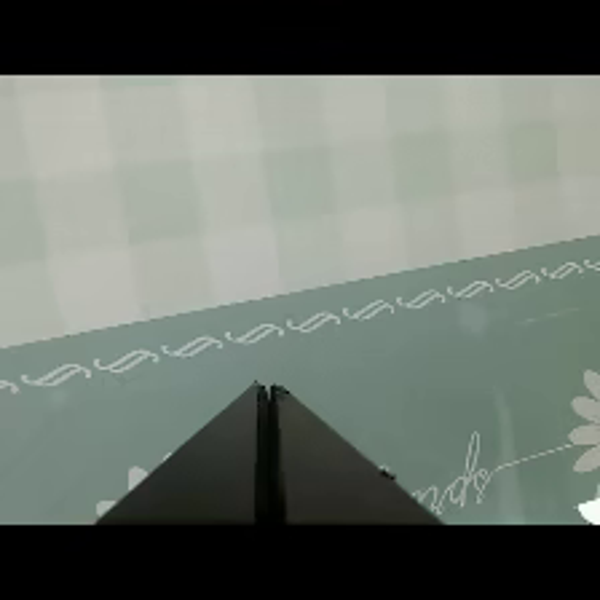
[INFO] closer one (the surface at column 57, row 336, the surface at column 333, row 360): the surface at column 57, row 336
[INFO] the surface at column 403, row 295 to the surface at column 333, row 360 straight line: 0.057 meters
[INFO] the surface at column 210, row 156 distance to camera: 0.333 meters
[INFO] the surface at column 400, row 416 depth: 0.376 meters
